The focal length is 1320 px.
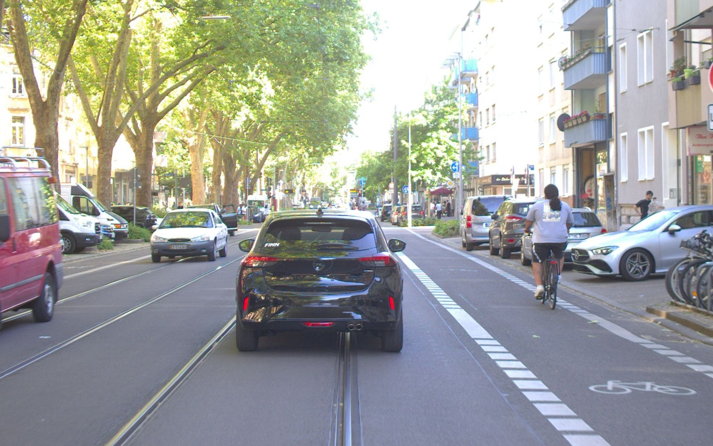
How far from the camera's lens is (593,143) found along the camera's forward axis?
5801cm

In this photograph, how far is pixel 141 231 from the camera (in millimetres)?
57670

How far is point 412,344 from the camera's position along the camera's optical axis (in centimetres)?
1416

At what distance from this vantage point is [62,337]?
14.8 metres

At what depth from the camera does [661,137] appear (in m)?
45.7

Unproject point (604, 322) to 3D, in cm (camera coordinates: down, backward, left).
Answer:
(134, -1797, -339)

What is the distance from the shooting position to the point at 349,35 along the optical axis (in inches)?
2365

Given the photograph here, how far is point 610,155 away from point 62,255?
137ft

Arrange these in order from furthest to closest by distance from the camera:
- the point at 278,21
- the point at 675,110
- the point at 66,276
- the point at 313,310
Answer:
1. the point at 278,21
2. the point at 675,110
3. the point at 66,276
4. the point at 313,310

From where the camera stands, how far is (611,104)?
54.2 metres

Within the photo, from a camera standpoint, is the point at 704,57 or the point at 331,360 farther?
the point at 704,57

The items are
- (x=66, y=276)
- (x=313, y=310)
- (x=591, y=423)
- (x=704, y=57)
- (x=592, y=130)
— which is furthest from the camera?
(x=592, y=130)

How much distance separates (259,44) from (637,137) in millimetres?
18439

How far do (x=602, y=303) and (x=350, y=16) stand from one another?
1856 inches

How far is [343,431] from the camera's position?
8.82 m

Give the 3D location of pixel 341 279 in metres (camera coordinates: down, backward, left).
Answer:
(0.54, -12.52, 0.14)

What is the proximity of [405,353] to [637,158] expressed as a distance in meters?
38.5

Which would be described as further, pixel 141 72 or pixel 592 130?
pixel 141 72

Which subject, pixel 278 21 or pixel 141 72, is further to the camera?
pixel 141 72

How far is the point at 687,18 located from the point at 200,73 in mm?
38689

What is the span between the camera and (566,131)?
6869 cm

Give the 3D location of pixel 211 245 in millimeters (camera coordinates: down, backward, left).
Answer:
(601, -34948, 3854)

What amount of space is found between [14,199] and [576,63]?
155 ft
